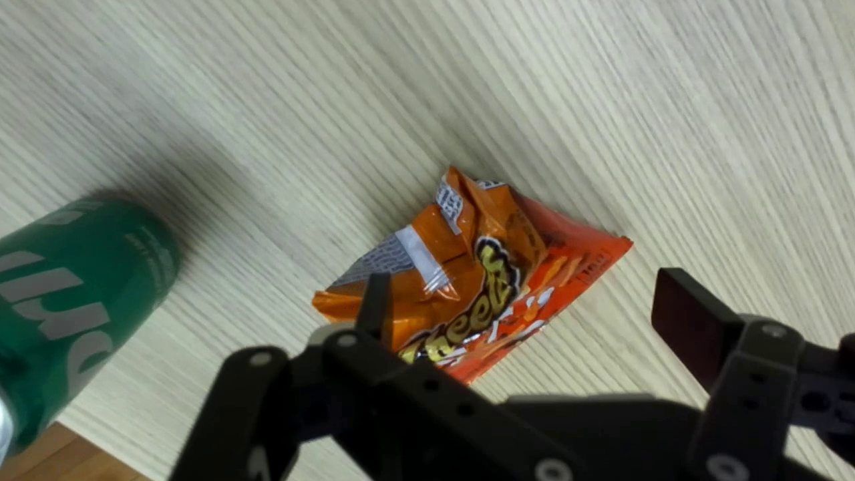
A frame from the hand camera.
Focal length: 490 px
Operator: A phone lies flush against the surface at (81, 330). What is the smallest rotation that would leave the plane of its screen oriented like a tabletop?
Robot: 87°
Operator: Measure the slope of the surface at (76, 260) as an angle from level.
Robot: 89°
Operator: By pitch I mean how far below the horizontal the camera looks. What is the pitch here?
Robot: 66°
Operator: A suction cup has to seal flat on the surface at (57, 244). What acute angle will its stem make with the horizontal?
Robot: 1°
